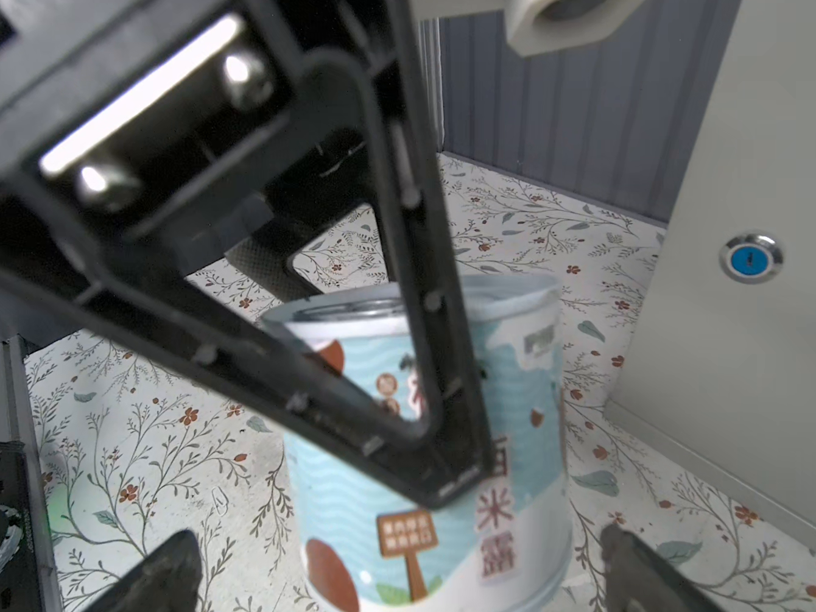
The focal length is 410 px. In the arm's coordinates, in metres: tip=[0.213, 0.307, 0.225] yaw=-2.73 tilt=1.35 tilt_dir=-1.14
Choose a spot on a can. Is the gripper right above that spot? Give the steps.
Can: at (423, 576)
Spot straight below the gripper: (399, 553)
Gap right in the picture: about 0.006 m
Gap up in the picture: about -0.009 m
Picture right, in the arm's axes = (cos(yaw), sin(yaw)) = (cos(-2.73), sin(-2.73)) = (-0.916, -0.400)
Picture up, in the arm's axes = (-sin(yaw), cos(yaw)) = (0.400, -0.916)
Move = gap right * picture right + gap up * picture up = 0.006 * (-0.916, -0.400) + (-0.009) * (0.400, -0.916) = (-0.009, 0.006) m
Target = tip + move = (0.213, 0.307) + (-0.009, 0.006) = (0.204, 0.313) m
Distance to move = sqrt((-0.009)^2 + 0.006^2) = 0.011 m
Lined up (within 0.02 m)? 0.011 < 0.02, so yes
